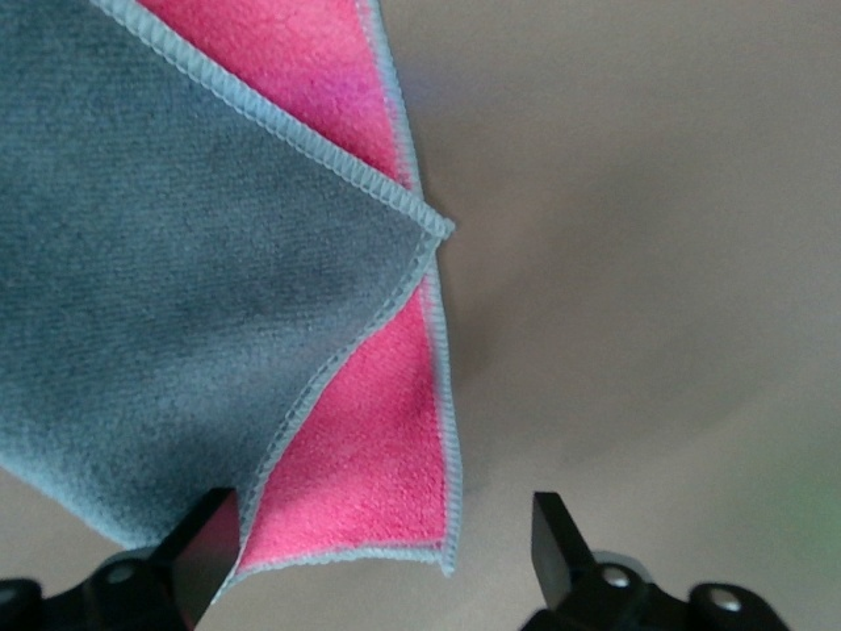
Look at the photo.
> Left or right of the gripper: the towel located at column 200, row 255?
Left
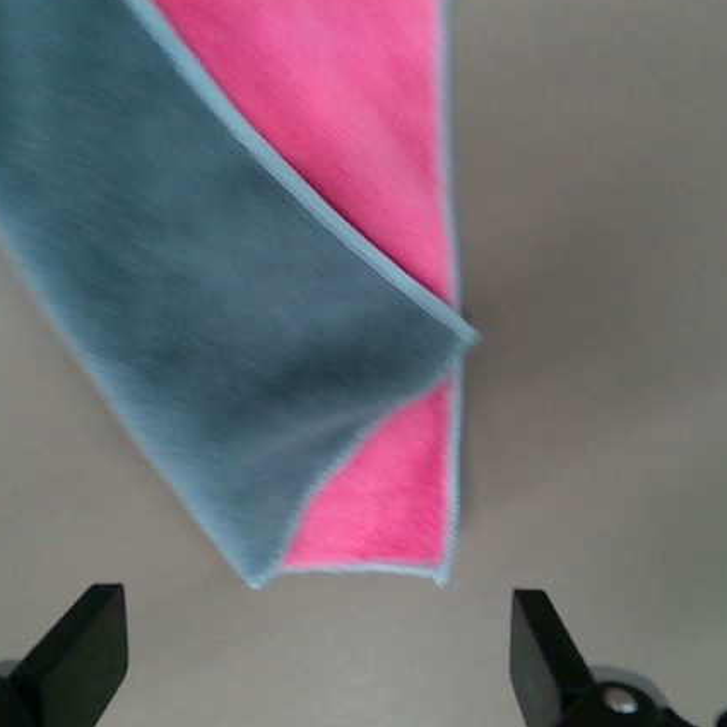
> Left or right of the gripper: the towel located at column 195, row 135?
Left
